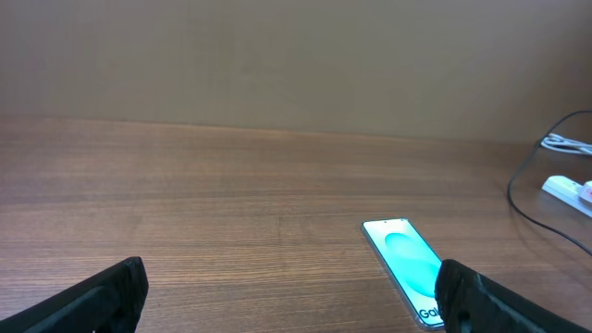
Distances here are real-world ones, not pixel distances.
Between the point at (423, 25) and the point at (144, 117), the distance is 55.9 cm.
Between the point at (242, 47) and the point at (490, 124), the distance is 60.5 cm.
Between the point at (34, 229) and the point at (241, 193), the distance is 22.9 cm.
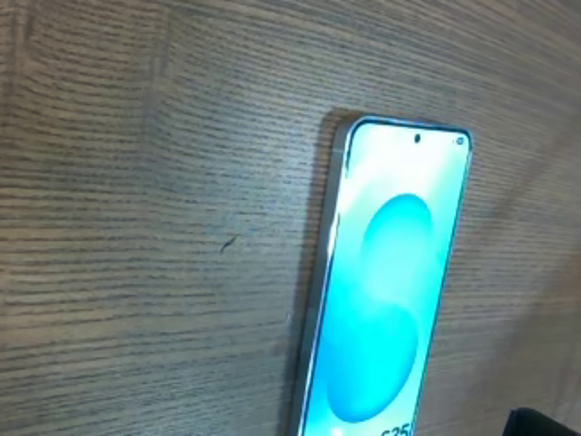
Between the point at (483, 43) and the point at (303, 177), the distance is 10.5 cm.
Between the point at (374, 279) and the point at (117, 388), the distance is 10.2 cm.
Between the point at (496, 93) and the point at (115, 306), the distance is 18.6 cm.
